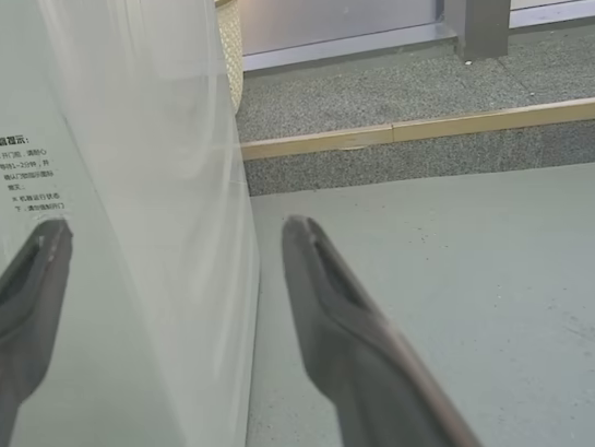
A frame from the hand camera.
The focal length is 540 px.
Which sits further from the lens, the surface at (465, 161) or the surface at (515, 409)? Answer: the surface at (465, 161)
Is the surface at (560, 82) further back in the scene than the surface at (238, 377)? Answer: yep
How far is the surface at (171, 428) from where the picture was taken? Answer: 38.6 centimetres
closest to cam between the surface at (304, 18) and the surface at (440, 357)? Answer: the surface at (440, 357)
Please compute the straight-line distance between the surface at (560, 82) and the surface at (304, 18). Answer: 50.2 centimetres
In the actual world, the surface at (171, 428) is how far from the surface at (515, 409)? Answer: 42.6 centimetres
